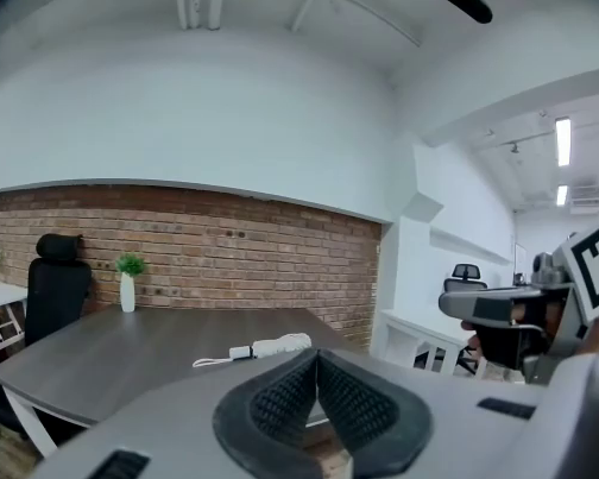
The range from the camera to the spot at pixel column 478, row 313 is 11 centimeters.
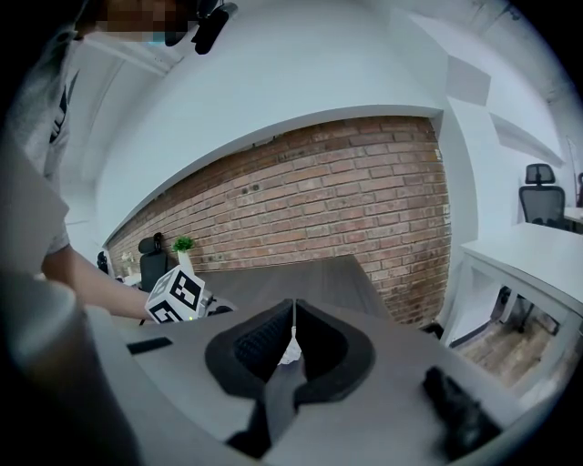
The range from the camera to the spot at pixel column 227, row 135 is 57 centimeters.
